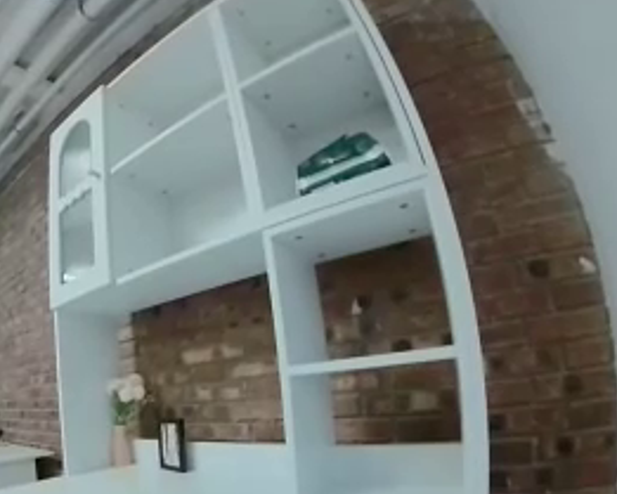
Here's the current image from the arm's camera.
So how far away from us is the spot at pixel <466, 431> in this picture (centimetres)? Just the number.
48.6
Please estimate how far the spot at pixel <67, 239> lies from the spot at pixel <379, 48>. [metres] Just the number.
0.933
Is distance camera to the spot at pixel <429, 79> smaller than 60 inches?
yes
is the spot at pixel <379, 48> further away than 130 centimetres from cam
no
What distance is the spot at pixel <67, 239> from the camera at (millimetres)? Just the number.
919
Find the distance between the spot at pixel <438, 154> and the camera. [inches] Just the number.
36.8
